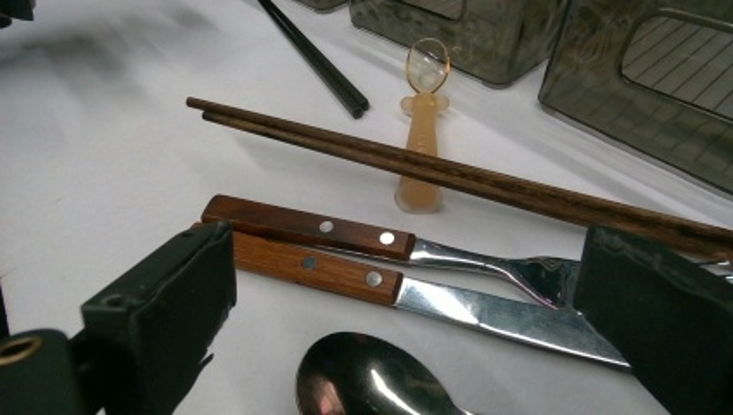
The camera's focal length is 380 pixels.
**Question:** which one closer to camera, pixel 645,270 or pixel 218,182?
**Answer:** pixel 645,270

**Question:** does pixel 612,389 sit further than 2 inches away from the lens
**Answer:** yes

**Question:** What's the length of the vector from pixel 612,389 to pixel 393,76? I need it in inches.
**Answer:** roughly 8.0 inches

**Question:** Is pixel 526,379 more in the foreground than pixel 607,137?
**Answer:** yes

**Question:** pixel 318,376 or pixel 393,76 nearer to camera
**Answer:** pixel 318,376

